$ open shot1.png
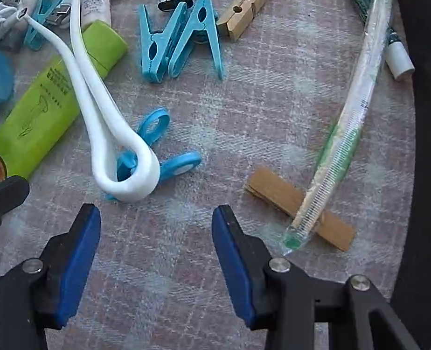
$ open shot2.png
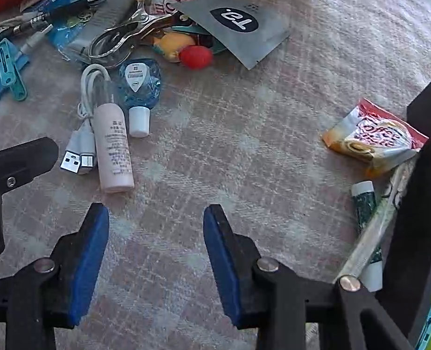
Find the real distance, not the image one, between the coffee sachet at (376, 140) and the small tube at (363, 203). 1.6 inches
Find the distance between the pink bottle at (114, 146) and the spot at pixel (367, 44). 9.0 inches
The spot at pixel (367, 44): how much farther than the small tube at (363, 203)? 2.0 inches
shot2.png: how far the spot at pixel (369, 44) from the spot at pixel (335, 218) 6.3 inches
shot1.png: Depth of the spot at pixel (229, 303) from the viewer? 5.2 inches
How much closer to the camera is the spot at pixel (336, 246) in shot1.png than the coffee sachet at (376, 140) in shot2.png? 1.7 inches
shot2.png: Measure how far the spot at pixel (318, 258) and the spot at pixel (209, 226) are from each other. 3.6 inches
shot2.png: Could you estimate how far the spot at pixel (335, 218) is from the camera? 6.9 inches
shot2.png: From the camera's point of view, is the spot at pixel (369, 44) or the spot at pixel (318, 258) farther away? the spot at pixel (369, 44)
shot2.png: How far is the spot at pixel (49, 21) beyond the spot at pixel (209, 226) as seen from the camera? 3.1 inches
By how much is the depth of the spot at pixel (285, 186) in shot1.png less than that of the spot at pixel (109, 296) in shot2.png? 1.0 inches
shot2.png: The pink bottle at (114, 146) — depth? 6.2 inches
